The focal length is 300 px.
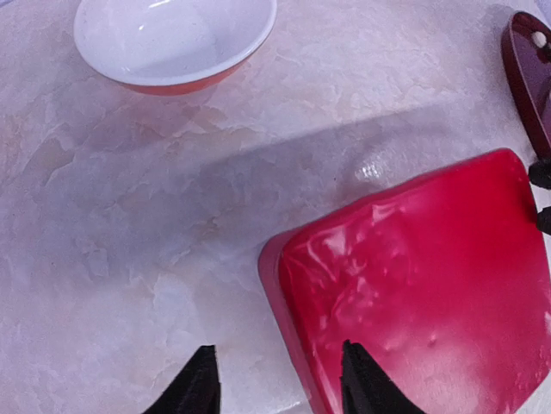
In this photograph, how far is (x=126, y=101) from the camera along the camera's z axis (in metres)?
0.176

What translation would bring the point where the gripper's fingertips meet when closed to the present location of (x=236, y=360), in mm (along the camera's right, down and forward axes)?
(-26, 42, 74)

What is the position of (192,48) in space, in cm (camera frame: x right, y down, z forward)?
(-5.7, -10.8, 18.2)

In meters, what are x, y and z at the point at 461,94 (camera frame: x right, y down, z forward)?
(0.172, -0.105, 0.234)

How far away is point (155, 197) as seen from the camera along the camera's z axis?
173 millimetres

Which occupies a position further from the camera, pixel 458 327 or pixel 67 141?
pixel 67 141

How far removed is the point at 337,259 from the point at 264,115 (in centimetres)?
11.3

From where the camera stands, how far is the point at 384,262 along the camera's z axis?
0.411 feet

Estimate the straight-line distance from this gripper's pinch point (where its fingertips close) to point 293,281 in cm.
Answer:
3.2

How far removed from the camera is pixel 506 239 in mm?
144

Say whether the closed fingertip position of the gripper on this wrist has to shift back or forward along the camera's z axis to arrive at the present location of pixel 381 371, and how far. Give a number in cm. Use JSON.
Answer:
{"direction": "back", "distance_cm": 2.2}

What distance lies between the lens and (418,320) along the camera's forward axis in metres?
0.125

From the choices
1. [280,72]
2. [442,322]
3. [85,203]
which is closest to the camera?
[442,322]

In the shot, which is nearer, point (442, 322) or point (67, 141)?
point (442, 322)

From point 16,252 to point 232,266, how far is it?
14.8cm

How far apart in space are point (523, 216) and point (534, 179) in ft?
0.094

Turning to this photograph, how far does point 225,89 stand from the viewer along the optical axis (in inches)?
7.49

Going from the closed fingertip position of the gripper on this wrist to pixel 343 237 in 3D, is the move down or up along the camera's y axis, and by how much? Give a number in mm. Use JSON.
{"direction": "up", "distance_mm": 38}

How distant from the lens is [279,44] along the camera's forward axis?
203 millimetres

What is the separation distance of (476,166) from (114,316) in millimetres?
229

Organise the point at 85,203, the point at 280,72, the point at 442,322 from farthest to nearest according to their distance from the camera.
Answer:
the point at 280,72 > the point at 85,203 > the point at 442,322

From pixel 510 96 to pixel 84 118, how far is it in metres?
0.407

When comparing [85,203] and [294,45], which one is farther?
[294,45]

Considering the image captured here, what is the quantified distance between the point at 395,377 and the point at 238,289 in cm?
10.1

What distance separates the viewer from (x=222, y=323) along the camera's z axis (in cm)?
17.0

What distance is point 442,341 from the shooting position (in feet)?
0.414

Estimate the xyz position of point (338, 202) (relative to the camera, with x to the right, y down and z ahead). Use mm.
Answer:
(40, -4, 194)
